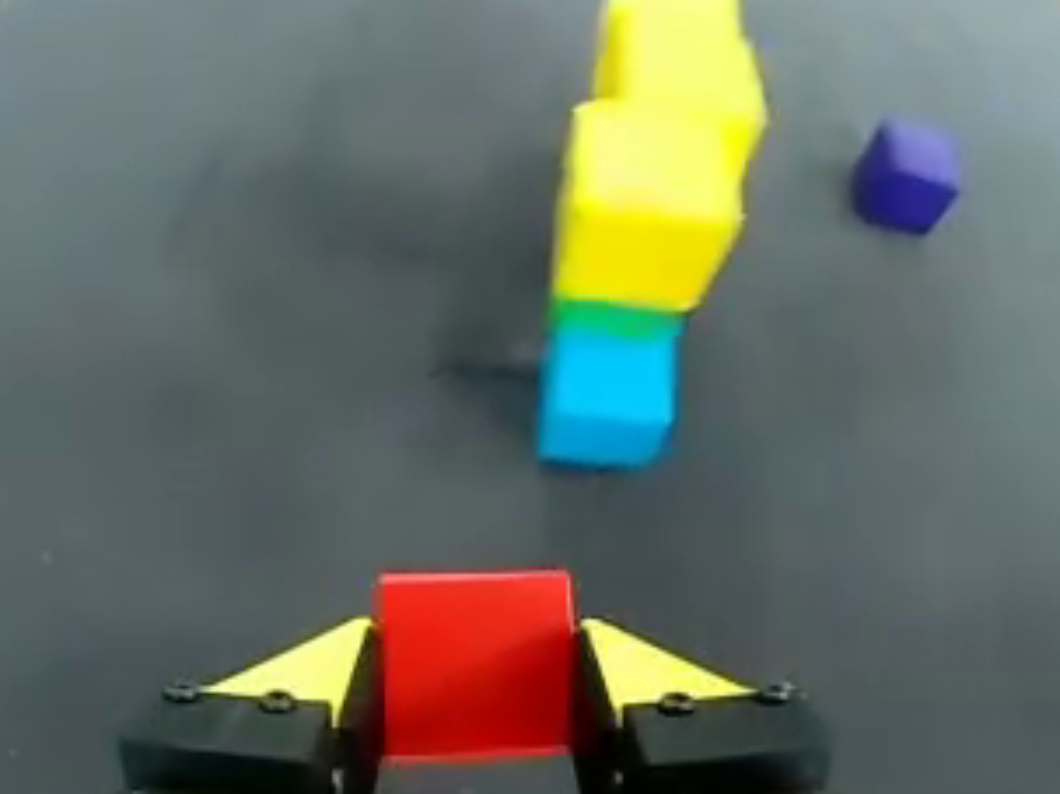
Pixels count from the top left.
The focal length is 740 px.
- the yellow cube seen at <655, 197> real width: 35 millimetres
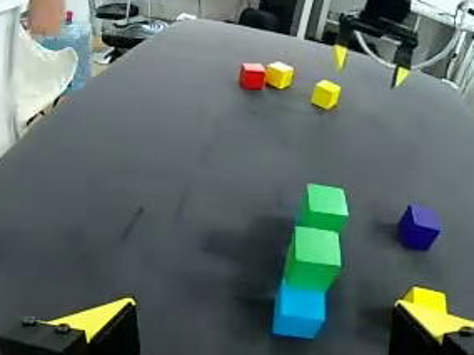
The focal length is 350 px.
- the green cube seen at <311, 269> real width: 35 millimetres
